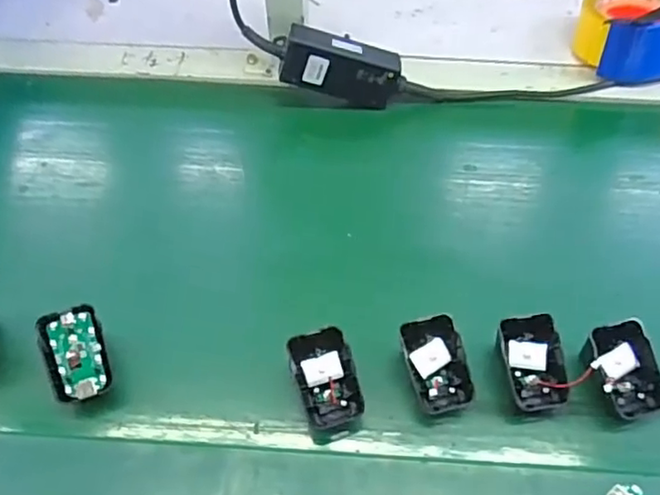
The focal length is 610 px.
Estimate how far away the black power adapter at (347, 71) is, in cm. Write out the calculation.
Opposite edges: (284, 52), (399, 87)
Actual size ≈ 12.0 cm
Apparent size = sqrt((399 - 284)^2 + (87 - 52)^2) = 120 px
Distance from the camera = focal length * actual size / apparent size = 610 * 12.0 / 120 = 61.0 cm
